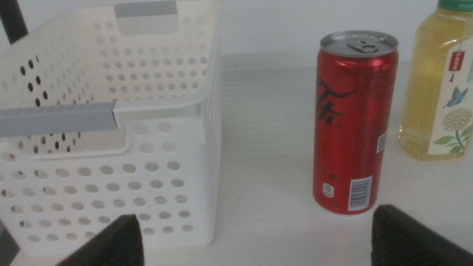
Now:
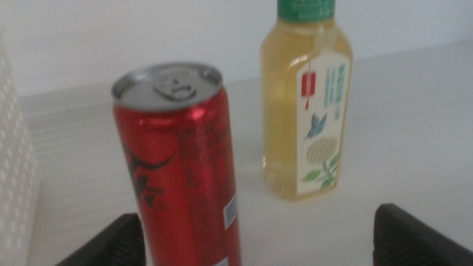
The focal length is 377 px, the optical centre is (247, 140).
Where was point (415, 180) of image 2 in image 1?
out of view
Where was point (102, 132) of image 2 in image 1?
[263, 90]
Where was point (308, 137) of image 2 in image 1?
[447, 105]
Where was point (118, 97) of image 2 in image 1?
[324, 46]
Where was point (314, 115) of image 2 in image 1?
[457, 88]
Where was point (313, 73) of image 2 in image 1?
[462, 52]
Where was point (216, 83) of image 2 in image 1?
[392, 46]
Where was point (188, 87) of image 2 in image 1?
[373, 46]
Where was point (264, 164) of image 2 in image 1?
[400, 130]
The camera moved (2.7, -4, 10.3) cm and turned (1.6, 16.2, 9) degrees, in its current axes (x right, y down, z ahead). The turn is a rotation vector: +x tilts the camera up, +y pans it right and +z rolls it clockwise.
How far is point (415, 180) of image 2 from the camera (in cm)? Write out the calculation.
Same point in image 1: out of view, so can't triangulate
Depth: about 34.8 cm
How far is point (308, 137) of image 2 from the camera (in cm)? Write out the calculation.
Same point in image 1: (447, 105)
Lens distortion: small
With the camera's turn undone = (447, 105) rotated by (-1.6, -16.2, -9) degrees = (319, 99)
Disparity in y = 99 - 137 = -38 px
Pixels from centre = 99 - 140 = -41 px
Depth = (focal length * move down - pixels from centre * move ahead) / disparity = (377 * (-4) - (-41) * 10.3) / (-38) = (-1508 - (-422.3)) / (-38) = -1085.7 / (-38) = 28.6 cm
